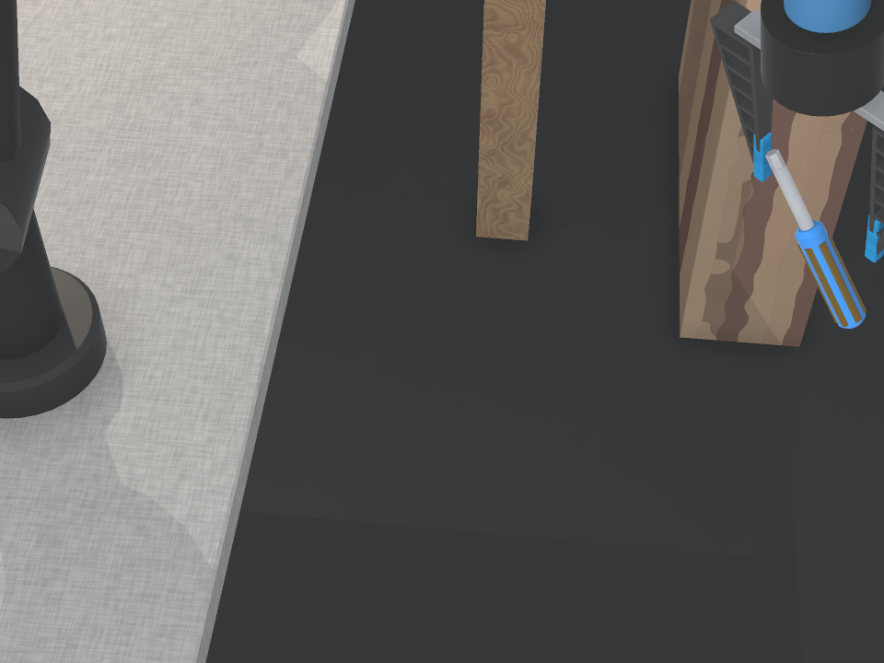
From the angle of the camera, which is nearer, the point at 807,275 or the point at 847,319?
the point at 847,319

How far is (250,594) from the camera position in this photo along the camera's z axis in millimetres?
1818

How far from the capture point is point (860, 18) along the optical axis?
0.707 metres

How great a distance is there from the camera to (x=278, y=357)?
2062 mm

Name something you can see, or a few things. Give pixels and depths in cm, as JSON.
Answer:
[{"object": "screwdriver", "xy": [820, 253], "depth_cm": 88.5}]

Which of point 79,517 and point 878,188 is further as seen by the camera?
point 79,517

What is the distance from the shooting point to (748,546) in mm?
1868

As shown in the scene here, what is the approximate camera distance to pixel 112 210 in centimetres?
106.1

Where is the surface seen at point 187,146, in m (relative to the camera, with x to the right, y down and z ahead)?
(-0.191, -0.138, 1.105)

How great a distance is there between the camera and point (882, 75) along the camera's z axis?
2.419ft

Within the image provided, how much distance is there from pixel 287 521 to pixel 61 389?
978 mm

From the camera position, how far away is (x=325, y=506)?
190.2 cm

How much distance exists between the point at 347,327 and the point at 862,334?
732 millimetres

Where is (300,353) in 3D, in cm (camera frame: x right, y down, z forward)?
(-19.8, 3.0, 206.8)

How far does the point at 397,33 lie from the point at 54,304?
1.682m

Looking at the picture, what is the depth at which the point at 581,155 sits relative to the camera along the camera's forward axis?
233.4 centimetres

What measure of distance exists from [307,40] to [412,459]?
2.845 feet

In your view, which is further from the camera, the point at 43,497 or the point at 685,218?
the point at 685,218
